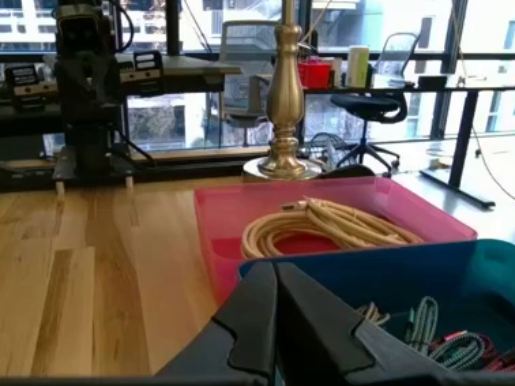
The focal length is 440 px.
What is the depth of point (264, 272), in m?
0.099
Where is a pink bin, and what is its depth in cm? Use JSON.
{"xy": [230, 205], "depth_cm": 55.4}
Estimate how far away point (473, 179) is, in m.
3.266
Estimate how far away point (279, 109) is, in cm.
66.6
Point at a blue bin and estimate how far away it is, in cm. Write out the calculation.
Location: (508, 299)
Edges: (461, 328), (487, 240)
Span in pixels = sqrt((487 - 461)^2 + (328 - 240)^2) = 92 px
Physical span ≈ 8.3 cm
Distance from the camera = focal length * physical span / span in pixels = 440 * 8.3 / 92 = 39.7 cm
